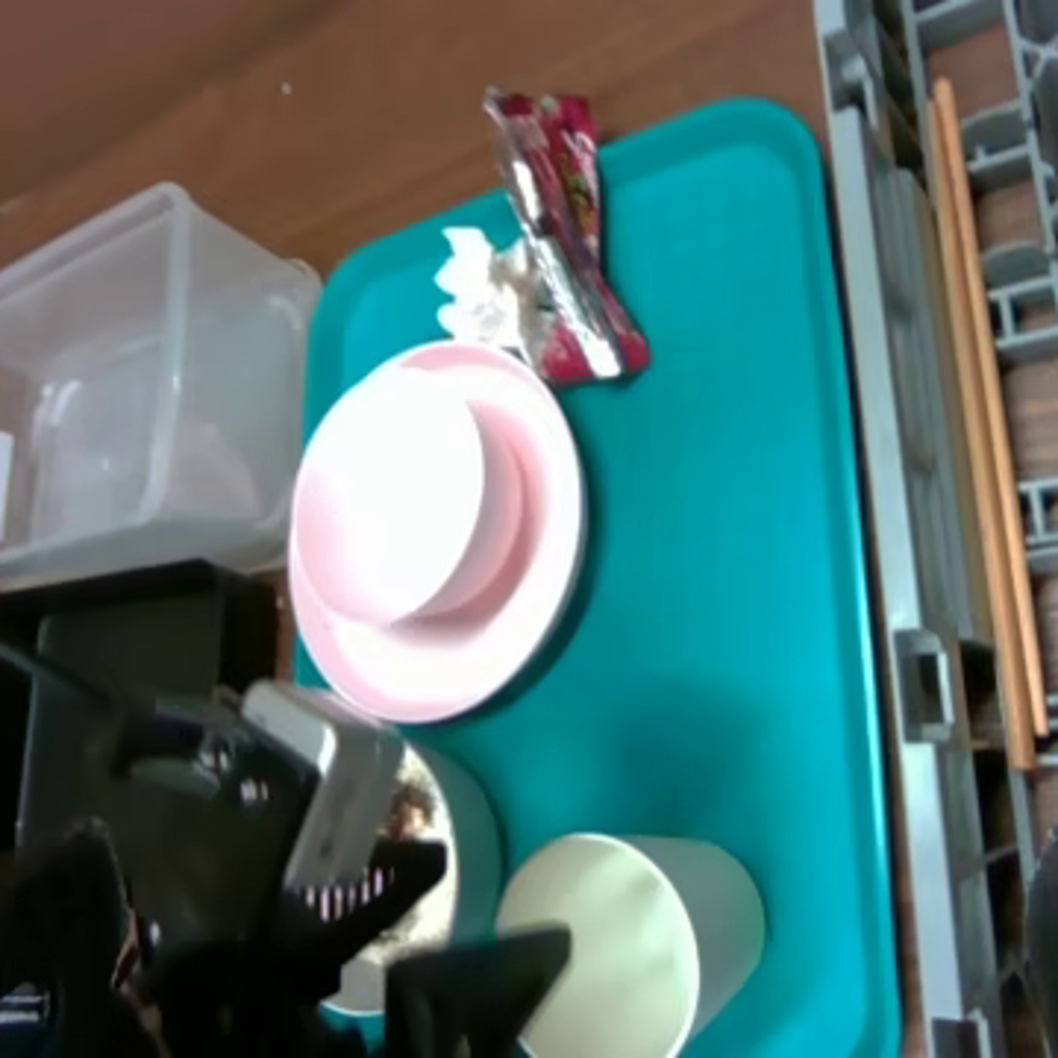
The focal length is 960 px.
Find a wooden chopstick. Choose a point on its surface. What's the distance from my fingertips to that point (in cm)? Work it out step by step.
Where the fingertips would meet: pixel (568, 874), depth ≈ 9.5 cm
Wooden chopstick: pixel (985, 430), depth ≈ 32.0 cm
Forward = object depth - fingertip depth = 32.0 - 9.5 = 22.5 cm
Right of the fingertips ≈ 14.0 cm
Down from the fingertips ≈ -6.6 cm
Straight-line distance = √(forward² + right² + down²) = √(22.5² + 14.0² + (-6.6)²) = 27.3 cm
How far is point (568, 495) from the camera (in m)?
0.414
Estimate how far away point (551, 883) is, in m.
0.316
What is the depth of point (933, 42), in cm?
37.5
